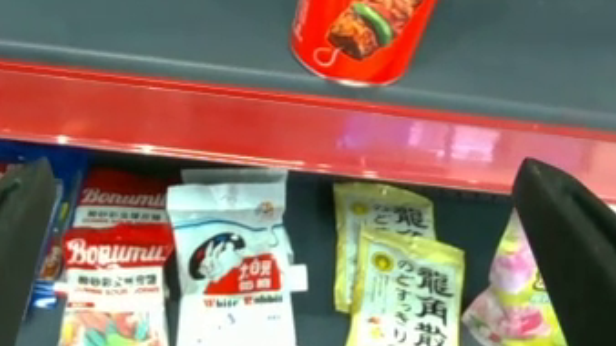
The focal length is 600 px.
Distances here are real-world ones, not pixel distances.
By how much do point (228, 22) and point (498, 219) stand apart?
0.616 meters

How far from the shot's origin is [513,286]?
0.662 metres

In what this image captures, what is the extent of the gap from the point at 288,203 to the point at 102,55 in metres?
0.514

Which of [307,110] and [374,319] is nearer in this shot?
[307,110]

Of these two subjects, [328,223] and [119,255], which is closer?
[119,255]

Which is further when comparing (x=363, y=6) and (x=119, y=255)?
(x=119, y=255)

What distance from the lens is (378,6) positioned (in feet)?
0.939

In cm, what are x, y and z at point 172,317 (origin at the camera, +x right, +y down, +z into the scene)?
(-15.1, 16.2, 64.8)

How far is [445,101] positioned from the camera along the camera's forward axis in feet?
1.084

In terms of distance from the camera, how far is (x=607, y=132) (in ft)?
1.141

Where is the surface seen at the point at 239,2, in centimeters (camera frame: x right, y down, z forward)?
(-4.1, -10.0, 35.8)

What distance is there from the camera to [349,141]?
1.064 ft

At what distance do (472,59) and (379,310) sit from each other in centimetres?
40.2

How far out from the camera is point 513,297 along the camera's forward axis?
66.8 centimetres

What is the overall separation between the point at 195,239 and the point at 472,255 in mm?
363

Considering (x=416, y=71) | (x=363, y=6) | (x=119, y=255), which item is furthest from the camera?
(x=119, y=255)

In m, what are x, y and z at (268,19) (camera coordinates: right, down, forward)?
(-0.024, -0.088, 0.351)

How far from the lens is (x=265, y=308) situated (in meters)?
0.661

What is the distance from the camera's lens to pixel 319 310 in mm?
704

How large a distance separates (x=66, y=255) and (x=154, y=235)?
100mm

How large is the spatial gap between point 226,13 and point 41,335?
44.7 centimetres

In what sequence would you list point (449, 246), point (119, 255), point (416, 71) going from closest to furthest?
point (416, 71)
point (119, 255)
point (449, 246)

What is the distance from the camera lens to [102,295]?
0.629m
